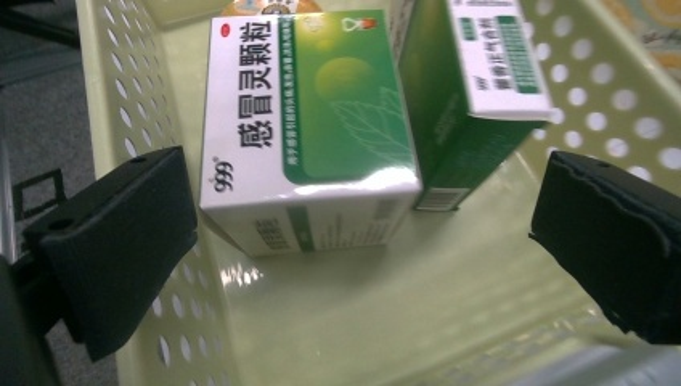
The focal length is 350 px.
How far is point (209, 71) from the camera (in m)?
0.139
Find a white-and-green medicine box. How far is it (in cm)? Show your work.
Location: (310, 127)
Endpoints: (204, 138), (408, 128)
Size in pixels = √((408 - 204)² + (138 - 128)²) = 204 px
True size ≈ 7.5 cm
Distance = focal length × true size / size in pixels = 350 × 7.5 / 204 = 12.9 cm
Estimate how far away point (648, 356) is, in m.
0.098
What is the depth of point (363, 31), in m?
0.147
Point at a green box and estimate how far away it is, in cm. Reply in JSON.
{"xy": [473, 89], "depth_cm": 11.7}
